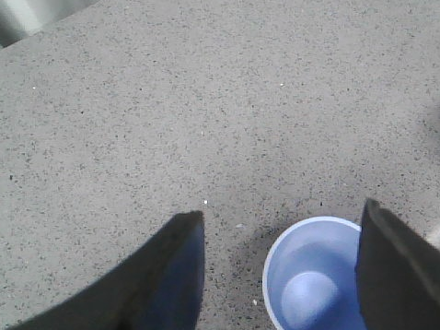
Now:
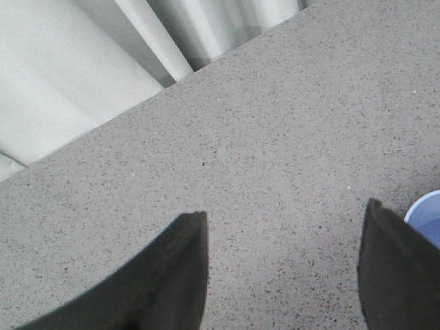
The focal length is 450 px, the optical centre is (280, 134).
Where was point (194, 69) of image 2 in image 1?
[3, 45]
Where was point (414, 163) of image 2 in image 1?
[280, 170]
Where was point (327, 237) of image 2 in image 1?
hidden
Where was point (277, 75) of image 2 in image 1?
[116, 58]
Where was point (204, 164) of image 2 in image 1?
[12, 177]
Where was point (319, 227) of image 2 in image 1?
hidden
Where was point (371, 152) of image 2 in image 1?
[232, 157]
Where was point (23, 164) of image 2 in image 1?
out of view
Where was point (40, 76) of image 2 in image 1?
out of view
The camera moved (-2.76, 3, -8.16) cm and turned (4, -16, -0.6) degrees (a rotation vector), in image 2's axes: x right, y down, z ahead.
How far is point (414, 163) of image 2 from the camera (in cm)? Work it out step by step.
Same point in image 1: (280, 170)
Lens distortion: small
With the camera's turn undone = (280, 170) rotated by (-4, 16, 0.6) degrees = (409, 205)
Disparity in y = 205 - 163 = 42 px
Pixels from centre = 205 - 134 = 71 px
Depth = (focal length * move down - pixels from centre * move ahead) / disparity = (450 * 3 - 71 * (-8.16)) / 42 = (1350 - (-579.36)) / 42 = 1929.36 / 42 = 45.9 cm
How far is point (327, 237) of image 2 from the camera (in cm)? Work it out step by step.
Same point in image 1: hidden, so can't triangulate
Depth ≈ 44.8 cm
